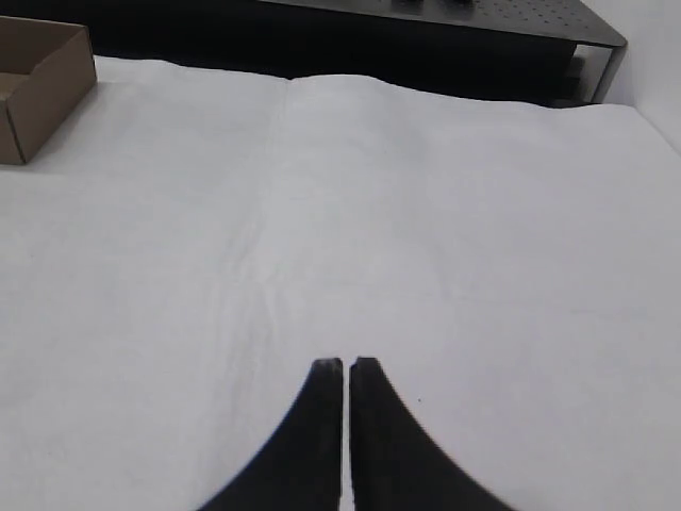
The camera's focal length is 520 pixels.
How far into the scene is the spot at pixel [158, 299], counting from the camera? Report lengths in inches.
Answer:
About 10.9 inches from the camera.
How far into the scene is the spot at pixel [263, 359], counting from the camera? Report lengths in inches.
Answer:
About 10.2 inches from the camera.
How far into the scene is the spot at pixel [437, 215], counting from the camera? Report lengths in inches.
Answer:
About 14.2 inches from the camera.
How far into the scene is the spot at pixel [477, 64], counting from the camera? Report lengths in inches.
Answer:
About 24.1 inches from the camera.
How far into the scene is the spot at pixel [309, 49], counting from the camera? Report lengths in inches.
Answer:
About 23.6 inches from the camera.
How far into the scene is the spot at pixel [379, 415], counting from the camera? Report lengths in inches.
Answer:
About 3.5 inches from the camera.
